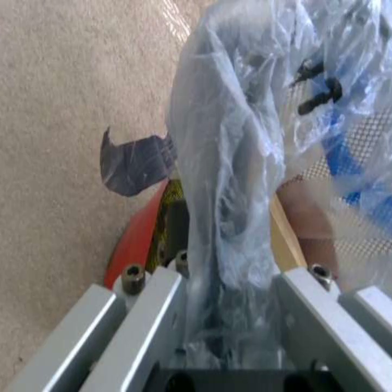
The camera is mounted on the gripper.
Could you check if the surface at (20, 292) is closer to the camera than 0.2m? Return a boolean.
False

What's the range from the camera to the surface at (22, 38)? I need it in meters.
0.274

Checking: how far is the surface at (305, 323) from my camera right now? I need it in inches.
3.1

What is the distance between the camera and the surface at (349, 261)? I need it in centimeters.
21.3

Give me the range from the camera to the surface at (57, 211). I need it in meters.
0.279

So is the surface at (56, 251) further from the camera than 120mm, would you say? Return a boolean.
True

